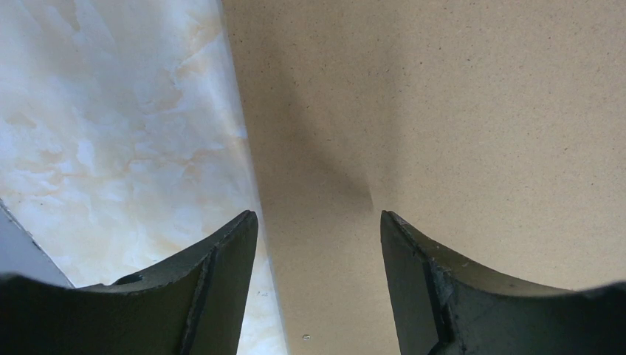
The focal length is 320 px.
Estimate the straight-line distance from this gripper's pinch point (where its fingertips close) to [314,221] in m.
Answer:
0.018

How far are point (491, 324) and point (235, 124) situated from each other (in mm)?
120

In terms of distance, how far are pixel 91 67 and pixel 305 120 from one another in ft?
0.297

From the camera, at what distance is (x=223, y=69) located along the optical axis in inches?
5.15

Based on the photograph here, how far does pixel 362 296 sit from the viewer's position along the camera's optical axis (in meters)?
0.193

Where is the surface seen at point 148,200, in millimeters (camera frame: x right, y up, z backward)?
(-85, -11, -158)

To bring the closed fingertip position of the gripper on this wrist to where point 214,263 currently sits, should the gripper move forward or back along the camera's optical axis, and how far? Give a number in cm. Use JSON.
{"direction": "back", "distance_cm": 6.1}

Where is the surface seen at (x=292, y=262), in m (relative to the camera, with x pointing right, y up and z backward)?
(-0.014, -0.048, -0.180)

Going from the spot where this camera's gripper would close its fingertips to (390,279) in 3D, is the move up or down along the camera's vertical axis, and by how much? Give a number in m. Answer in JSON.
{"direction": "down", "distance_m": 0.022}

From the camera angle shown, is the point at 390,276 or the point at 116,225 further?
the point at 116,225

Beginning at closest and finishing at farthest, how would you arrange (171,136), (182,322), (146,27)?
(182,322)
(146,27)
(171,136)

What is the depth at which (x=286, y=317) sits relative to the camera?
200mm

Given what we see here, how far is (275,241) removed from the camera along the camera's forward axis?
0.565 feet

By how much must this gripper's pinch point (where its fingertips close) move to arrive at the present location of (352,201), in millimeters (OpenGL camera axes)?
(17, 7, -13)

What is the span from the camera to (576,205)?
0.543 ft

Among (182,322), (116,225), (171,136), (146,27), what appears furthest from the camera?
(116,225)

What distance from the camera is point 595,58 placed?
0.132m

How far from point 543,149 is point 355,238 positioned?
0.333ft

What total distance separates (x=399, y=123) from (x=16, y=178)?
0.183 metres

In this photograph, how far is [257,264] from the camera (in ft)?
0.587

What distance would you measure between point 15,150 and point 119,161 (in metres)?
0.046

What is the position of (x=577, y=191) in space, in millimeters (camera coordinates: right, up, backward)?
(133, -7, -162)

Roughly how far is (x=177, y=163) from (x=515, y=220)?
0.576ft

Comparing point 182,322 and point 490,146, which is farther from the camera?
point 490,146

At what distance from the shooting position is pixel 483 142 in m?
0.149

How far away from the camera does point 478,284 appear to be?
67mm
